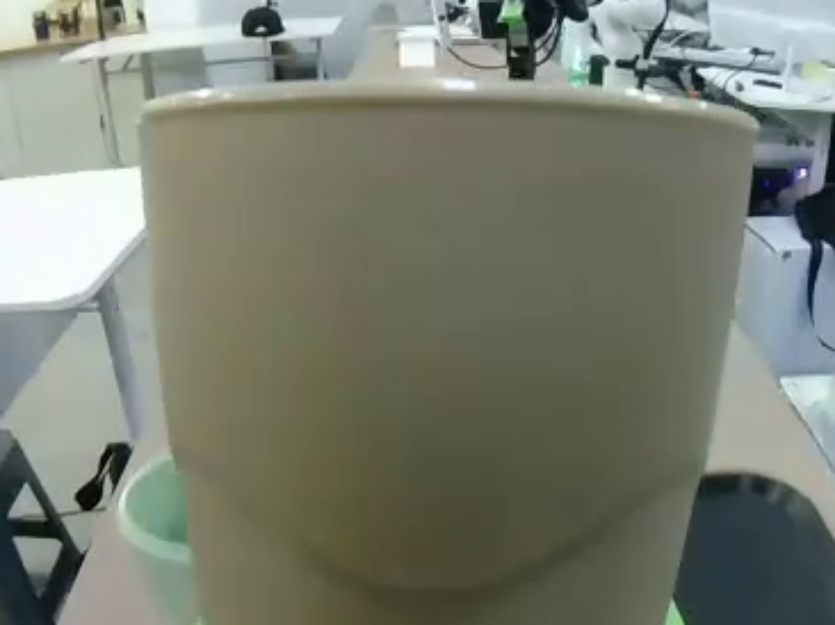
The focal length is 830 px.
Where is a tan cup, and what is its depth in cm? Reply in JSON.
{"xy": [443, 299], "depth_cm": 6.6}
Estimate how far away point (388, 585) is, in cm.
7.7
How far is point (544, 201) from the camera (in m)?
0.064
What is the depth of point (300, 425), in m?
0.073
